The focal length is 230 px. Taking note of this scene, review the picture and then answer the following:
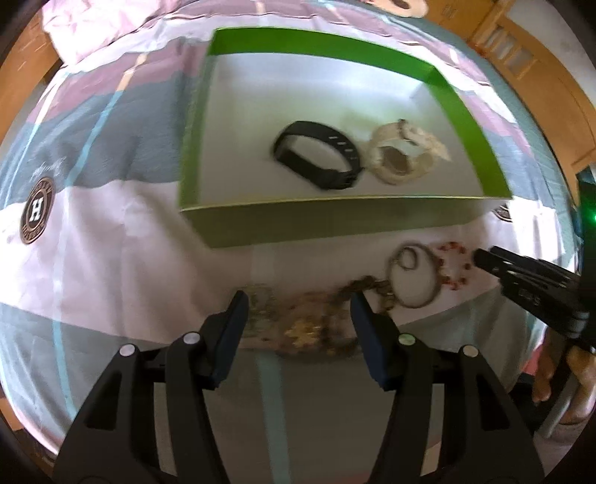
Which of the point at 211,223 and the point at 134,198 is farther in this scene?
the point at 134,198

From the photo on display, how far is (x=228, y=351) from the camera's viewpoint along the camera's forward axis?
3.08 inches

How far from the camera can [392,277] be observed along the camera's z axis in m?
0.180

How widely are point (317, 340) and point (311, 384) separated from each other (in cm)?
3.7

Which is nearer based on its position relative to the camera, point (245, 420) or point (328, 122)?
point (245, 420)

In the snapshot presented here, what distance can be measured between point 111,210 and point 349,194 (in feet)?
0.698

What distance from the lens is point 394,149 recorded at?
0.655 feet

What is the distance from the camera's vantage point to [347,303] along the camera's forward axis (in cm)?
16.6

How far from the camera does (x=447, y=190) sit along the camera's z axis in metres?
0.220

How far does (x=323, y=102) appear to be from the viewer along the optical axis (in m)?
0.225

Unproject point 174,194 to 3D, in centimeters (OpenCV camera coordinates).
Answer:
(-10.0, -3.5, 16.5)

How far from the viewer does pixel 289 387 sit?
13.9 cm

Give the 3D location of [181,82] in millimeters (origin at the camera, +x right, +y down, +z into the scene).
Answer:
(-140, -186, 202)

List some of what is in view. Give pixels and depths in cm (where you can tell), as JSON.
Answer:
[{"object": "bedsheet", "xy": [111, 238], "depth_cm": 14.3}, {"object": "round brown badge", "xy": [36, 210]}]

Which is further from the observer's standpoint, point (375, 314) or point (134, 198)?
point (134, 198)

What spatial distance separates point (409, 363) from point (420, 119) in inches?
12.24

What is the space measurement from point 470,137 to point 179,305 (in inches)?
12.93

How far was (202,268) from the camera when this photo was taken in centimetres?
15.4
